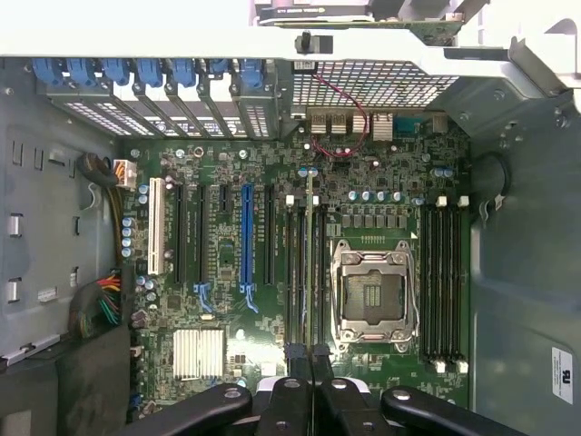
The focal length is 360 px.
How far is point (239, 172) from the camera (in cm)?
33.2
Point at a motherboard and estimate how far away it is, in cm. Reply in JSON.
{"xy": [267, 245], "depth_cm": 32.4}
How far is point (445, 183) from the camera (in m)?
0.333
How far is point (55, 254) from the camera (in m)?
0.247
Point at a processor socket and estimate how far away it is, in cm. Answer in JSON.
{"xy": [374, 294], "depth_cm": 32.7}
